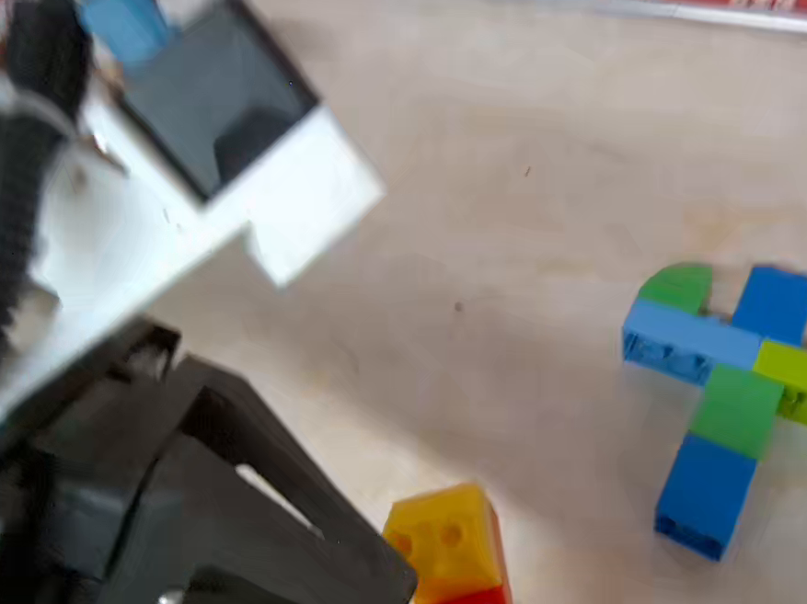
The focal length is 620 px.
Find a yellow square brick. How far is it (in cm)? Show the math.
Position in the image: (443, 533)
Endpoints: (430, 494), (459, 595)
Size in the image = √((459 − 430)² + (595 − 494)²) = 105 px
Actual size ≈ 3.2 cm
Distance from the camera = focal length × actual size ÷ size in the image = 620 × 3.2 ÷ 105 = 18.9 cm
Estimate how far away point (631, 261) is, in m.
0.376
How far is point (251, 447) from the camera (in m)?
0.165
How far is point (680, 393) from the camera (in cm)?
32.6
